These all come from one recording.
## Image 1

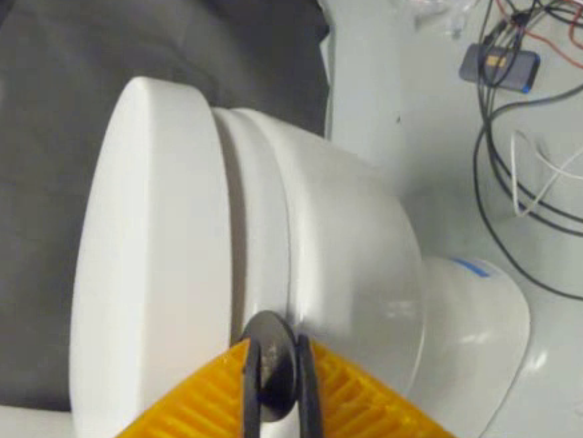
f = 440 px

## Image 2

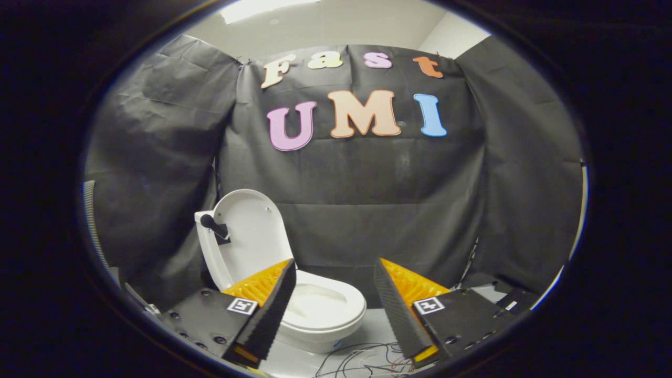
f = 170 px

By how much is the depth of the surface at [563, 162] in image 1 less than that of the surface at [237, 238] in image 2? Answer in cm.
12.6 cm

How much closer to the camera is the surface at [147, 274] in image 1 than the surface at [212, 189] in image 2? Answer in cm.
66.8 cm

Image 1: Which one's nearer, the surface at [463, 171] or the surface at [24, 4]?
The surface at [463, 171]

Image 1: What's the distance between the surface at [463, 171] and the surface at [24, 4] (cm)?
About 85.4 cm

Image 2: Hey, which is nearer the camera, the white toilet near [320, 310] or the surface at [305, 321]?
The surface at [305, 321]

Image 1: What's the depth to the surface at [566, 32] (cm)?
About 40.9 cm

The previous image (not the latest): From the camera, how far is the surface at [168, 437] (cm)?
About 9.2 cm

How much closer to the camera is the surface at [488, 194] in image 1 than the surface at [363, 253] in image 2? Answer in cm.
38.4 cm

